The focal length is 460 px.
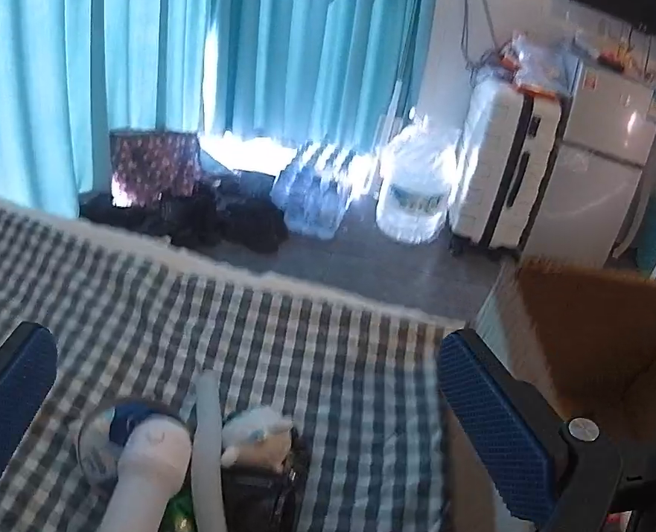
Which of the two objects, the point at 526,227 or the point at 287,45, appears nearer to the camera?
the point at 526,227

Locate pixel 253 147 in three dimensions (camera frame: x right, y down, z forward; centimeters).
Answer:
(-34.5, -55.3, 208.9)

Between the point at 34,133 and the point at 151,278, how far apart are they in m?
0.832

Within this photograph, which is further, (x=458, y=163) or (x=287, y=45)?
(x=287, y=45)

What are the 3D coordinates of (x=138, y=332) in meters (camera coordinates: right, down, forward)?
(-0.168, 0.065, 0.390)

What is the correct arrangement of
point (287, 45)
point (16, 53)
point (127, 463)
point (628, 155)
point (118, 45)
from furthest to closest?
point (287, 45)
point (628, 155)
point (118, 45)
point (16, 53)
point (127, 463)

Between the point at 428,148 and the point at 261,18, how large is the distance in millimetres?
959

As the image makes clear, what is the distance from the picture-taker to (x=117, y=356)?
0.364 metres

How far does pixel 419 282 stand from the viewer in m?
1.555

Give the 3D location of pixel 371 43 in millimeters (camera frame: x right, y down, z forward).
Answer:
(211, -933, 1800)

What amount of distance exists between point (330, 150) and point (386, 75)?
42.4 centimetres

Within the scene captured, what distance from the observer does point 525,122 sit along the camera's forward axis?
140.7cm

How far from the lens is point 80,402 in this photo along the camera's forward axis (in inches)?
12.56

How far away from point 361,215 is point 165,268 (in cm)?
143.6

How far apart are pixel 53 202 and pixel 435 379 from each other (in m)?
1.138

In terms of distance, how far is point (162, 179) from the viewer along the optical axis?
1.574m

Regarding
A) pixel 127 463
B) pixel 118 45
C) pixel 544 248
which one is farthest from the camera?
pixel 544 248

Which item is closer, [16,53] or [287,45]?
[16,53]

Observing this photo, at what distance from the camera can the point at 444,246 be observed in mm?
1763

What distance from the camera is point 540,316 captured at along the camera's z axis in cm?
32.8

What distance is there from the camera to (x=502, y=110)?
4.618ft

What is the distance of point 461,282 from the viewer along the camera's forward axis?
62.76 inches

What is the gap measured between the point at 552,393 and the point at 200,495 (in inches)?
8.22
